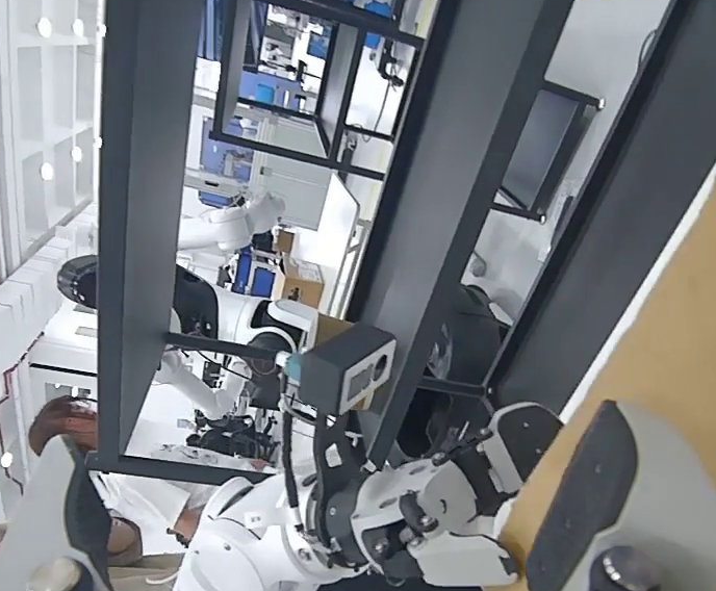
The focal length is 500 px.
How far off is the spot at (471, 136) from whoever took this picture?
51.0 cm
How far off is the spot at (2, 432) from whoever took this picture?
443.4 cm
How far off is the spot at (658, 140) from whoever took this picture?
76.8 cm
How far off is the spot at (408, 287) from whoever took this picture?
60.7 cm
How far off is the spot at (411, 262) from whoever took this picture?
61.3 cm
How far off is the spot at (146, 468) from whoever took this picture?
57.4 cm
